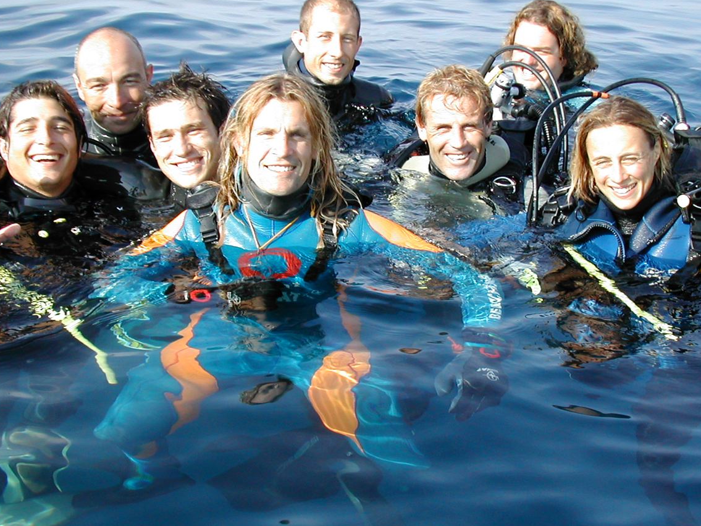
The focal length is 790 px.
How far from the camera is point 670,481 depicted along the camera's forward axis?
2.69m

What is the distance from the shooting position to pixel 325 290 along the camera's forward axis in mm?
4044

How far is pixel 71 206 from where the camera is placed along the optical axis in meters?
4.68

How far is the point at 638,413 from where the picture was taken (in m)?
3.04

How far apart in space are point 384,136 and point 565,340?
11.5 ft

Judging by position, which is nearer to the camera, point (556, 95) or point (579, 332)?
point (579, 332)

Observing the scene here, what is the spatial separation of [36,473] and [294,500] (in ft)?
2.98

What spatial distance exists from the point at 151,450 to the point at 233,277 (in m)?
1.38

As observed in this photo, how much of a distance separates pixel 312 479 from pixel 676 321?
2.05 metres

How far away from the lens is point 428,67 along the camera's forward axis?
9474mm

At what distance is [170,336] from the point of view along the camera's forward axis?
3.57 m

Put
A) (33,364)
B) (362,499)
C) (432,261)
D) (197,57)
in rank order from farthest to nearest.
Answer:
(197,57) > (432,261) > (33,364) > (362,499)

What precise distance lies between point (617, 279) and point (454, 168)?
4.42 ft

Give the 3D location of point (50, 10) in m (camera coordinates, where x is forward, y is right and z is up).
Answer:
(11.09, -4.22, 3.55)

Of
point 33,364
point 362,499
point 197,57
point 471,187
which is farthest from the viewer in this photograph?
point 197,57

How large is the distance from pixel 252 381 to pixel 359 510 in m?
0.88

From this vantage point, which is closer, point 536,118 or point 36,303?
point 36,303

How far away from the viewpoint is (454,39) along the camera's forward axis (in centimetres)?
1064

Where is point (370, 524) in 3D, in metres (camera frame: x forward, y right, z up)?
(2.49, 0.06, -0.82)

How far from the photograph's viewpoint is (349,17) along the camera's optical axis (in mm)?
6219

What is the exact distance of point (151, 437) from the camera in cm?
291

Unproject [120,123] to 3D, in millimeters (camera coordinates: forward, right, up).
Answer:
(5359, -1565, 949)

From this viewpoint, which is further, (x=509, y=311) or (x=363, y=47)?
(x=363, y=47)
